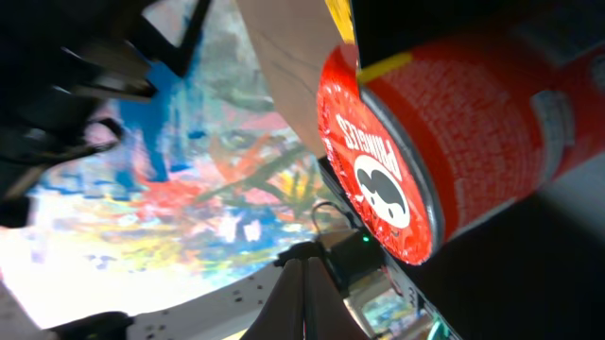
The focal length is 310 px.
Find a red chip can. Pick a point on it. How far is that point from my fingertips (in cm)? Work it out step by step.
Where the fingertips would meet: at (299, 281), depth ≈ 9.5 cm
Red chip can: at (474, 121), depth ≈ 8.1 cm
Ahead = object depth - fingertip depth = 8.1 - 9.5 = -1.4 cm
Right of the fingertips ≈ 4.7 cm
Down from the fingertips ≈ -4.7 cm
Straight-line distance = √(ahead² + right² + down²) = √((-1.4)² + 4.7² + (-4.7)²) = 6.8 cm
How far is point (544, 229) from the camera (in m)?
0.175
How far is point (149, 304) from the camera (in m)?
1.546
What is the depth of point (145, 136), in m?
1.088
